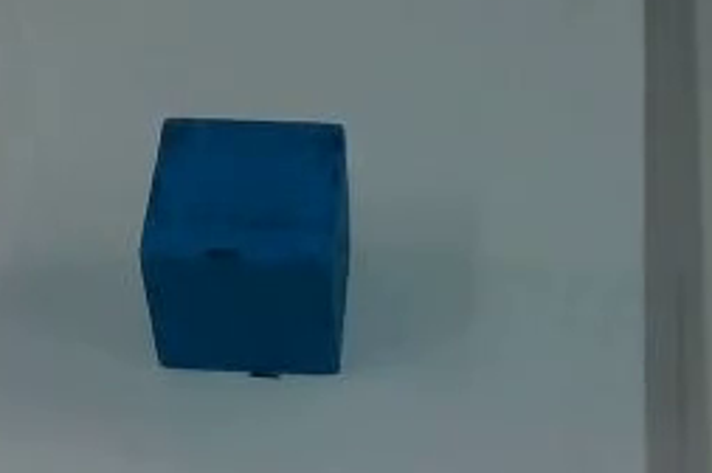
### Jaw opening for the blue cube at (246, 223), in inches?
2.0 inches

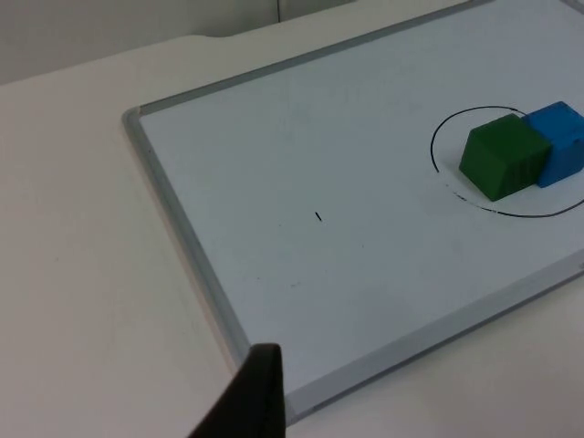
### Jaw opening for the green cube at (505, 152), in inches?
2.9 inches

